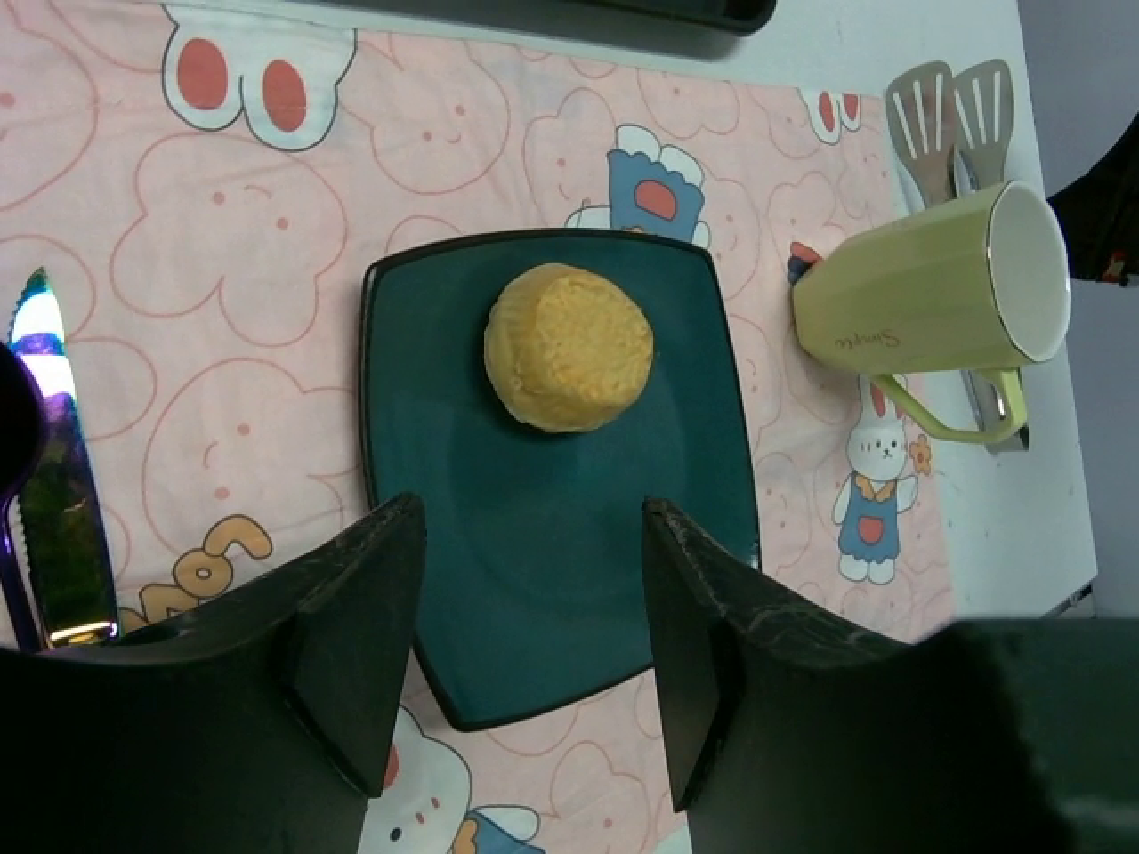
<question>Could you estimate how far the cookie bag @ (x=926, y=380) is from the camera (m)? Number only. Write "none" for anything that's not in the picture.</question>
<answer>none</answer>
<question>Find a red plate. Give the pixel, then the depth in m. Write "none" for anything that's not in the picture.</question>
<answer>none</answer>
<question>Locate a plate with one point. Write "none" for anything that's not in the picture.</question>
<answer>(x=534, y=588)</answer>
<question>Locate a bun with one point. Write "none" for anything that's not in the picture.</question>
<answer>(x=568, y=347)</answer>
